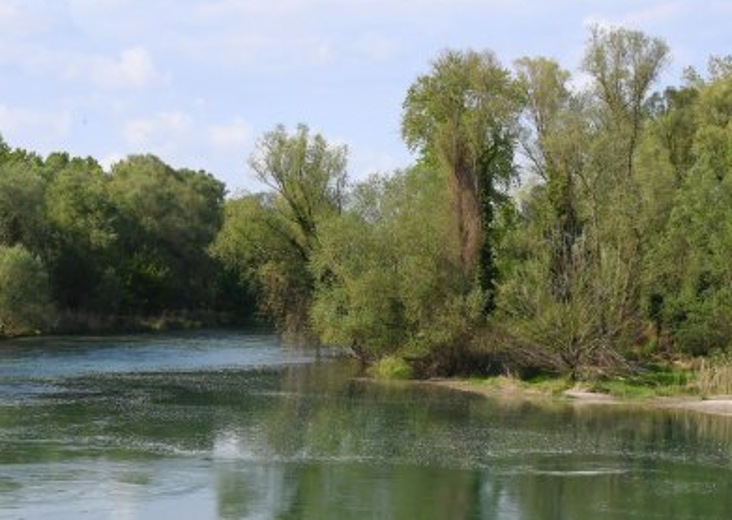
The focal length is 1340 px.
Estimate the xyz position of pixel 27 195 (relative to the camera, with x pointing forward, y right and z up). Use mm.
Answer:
(51710, -13208, 2538)

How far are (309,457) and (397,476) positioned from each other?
2352 millimetres

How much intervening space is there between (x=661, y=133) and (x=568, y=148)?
3.74 m

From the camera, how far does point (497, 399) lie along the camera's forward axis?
108ft

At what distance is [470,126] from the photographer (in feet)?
125

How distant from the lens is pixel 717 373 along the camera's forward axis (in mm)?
33705

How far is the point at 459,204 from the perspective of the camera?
37688mm

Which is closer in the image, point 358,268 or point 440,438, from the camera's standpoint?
point 440,438

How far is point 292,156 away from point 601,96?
384 inches

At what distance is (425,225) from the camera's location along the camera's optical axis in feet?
123

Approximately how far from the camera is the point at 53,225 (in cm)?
5328

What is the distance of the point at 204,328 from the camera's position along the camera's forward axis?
6087 centimetres

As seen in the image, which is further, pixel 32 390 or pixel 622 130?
pixel 622 130

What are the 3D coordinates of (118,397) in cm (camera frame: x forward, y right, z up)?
(3008, -563, -313)

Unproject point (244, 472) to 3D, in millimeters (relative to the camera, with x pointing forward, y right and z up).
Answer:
(20313, -1863, -3258)

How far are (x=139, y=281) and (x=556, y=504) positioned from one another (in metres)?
42.8

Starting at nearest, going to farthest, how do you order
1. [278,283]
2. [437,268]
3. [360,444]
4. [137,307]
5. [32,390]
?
[360,444] < [32,390] < [437,268] < [278,283] < [137,307]

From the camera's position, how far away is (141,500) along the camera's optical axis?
17456mm

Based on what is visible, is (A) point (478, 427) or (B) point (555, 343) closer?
(A) point (478, 427)

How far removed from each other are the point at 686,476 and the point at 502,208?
17739mm

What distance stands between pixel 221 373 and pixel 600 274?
10833 mm

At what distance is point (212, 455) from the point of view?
2187 centimetres

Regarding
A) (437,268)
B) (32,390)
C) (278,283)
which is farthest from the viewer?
(278,283)
